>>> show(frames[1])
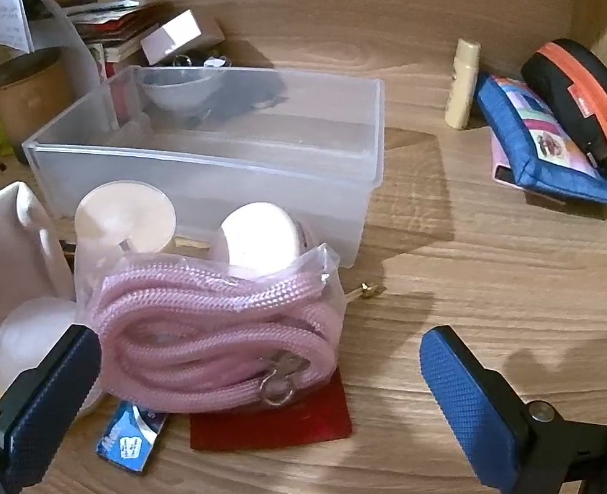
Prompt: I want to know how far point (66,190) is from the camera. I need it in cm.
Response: 26.2 centimeters.

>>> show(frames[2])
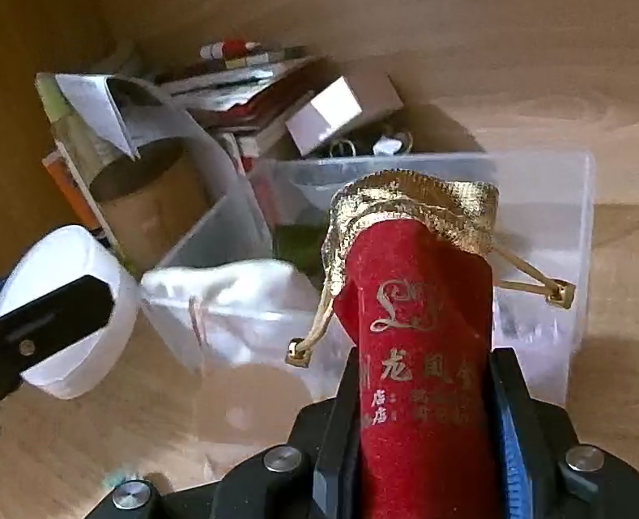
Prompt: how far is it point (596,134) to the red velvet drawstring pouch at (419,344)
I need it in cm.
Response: 35.2 centimeters.

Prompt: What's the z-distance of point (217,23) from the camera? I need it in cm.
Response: 46.5 centimeters.

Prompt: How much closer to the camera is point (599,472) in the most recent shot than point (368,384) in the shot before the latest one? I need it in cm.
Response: 13.0 centimeters.

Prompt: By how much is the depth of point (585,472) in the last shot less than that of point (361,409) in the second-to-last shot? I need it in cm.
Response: 11.9 centimeters.

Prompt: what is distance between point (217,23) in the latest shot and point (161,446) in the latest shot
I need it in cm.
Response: 39.1 centimeters.

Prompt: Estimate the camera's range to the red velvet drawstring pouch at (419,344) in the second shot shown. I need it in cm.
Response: 9.3 centimeters.

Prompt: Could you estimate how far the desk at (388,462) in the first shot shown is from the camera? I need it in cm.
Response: 16.2 centimeters.

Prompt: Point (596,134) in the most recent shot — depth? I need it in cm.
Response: 35.4 centimeters.

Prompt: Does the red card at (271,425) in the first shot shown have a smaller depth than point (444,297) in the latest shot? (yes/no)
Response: No.

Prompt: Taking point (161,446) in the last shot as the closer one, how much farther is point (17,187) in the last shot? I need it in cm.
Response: 16.3 centimeters.

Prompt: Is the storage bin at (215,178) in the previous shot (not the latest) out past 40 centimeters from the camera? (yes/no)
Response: No.

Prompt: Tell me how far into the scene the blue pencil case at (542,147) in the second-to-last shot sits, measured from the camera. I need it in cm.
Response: 26.7 centimeters.

